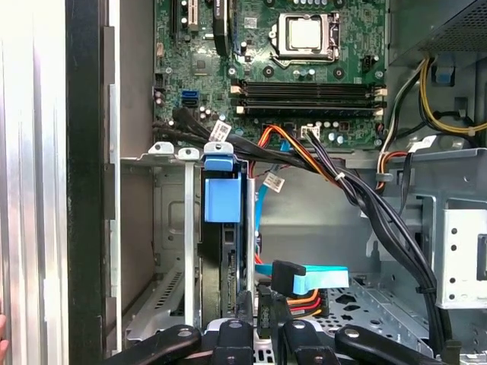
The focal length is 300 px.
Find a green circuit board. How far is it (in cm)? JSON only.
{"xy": [188, 61], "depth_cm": 31.6}
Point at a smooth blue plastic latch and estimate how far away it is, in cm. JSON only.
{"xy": [222, 192], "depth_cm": 18.1}
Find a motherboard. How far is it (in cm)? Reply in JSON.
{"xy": [297, 65], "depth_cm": 31.8}
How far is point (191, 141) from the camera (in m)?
0.264
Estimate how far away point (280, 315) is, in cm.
13.4
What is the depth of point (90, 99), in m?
0.160
